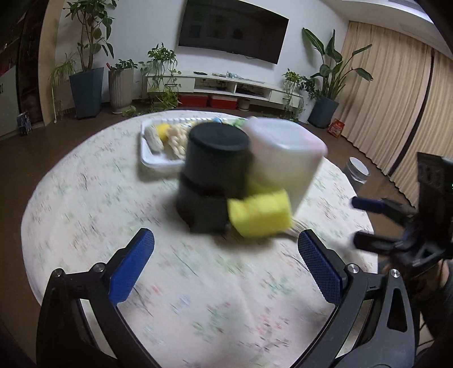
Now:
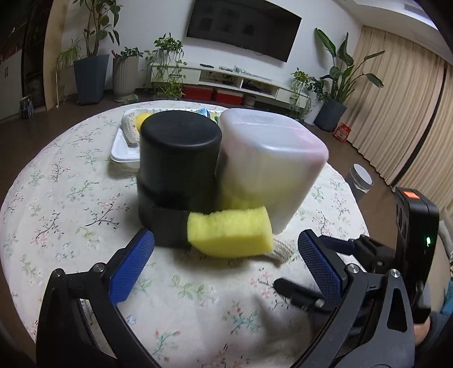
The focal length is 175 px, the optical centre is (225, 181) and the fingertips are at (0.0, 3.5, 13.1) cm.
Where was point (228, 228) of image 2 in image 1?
[262, 208]
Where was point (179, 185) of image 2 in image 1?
[221, 179]
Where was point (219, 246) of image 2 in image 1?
[254, 225]
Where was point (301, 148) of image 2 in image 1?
[306, 145]
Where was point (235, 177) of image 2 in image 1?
[260, 171]
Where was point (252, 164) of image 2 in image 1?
[272, 160]
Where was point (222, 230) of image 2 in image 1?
[257, 210]
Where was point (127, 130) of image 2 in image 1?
[151, 140]
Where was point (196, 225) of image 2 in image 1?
[236, 209]
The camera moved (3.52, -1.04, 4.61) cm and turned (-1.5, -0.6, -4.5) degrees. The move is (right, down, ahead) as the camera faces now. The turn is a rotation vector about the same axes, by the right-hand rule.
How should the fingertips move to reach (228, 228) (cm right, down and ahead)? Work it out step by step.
Match in image 1: (262, 208)
Lens distortion: small
Corrected for the turn = (262, 208) rotated by (1.5, 0.6, 4.5) degrees = (262, 206)
Shift in x = 262 − 228 = 34 px
Pixels from centre = 262 − 225 = 37 px
Depth = (focal length × move right − pixels from centre × move ahead) ÷ shift = (175 × 3.52 − 37 × 4.61) ÷ 34 = (616 − 170.57) ÷ 34 = 445.43 ÷ 34 = 13.1 cm
Right of the camera ≈ 0.2 cm
Down from the camera ≈ 3.7 cm
Offset = (right, down, depth) − fingertips = (0.2, 3.7, 13.1) − (0.0, 3.5, 13.1) = (0.2, 0.2, 0.0) cm
Between the fingers? yes
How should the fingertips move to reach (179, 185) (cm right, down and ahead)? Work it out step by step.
Match in image 1: (221, 179)
Lens distortion: small
Corrected for the turn = (221, 179) rotated by (1.5, 0.6, 4.5) degrees = (223, 174)
Shift in x = 223 − 179 = 44 px
Pixels from centre = 223 − 225 = -2 px
Depth = (focal length × move right − pixels from centre × move ahead) ÷ shift = (175 × 3.52 − (-2) × 4.61) ÷ 44 = (616 − (-9.22)) ÷ 44 = 625.22 ÷ 44 = 14.2 cm
Right of the camera = (x − centre x) × depth ÷ focal length = (179 − 225) × 14.2 ÷ 175 = -3.7 cm
Down from the camera = (y − centre y) × depth ÷ focal length = (185 − 181) × 14.2 ÷ 175 = 0.3 cm
Offset = (right, down, depth) − fingertips = (-3.7, 0.3, 14.2) − (0.0, 3.5, 13.1) = (-3.7, -3.2, 1.1) cm
Between the fingers? no
